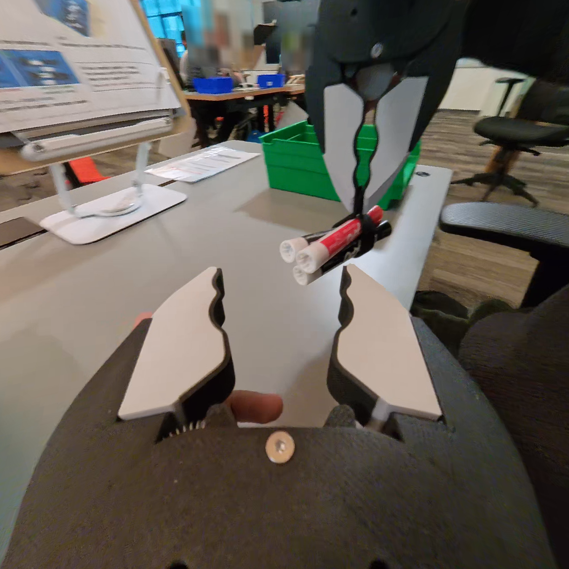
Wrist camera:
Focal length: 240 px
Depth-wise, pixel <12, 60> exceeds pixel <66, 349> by 3.7 cm.
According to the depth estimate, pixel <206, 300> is 9.9 cm from the camera.
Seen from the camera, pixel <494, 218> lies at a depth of 31.1 cm.
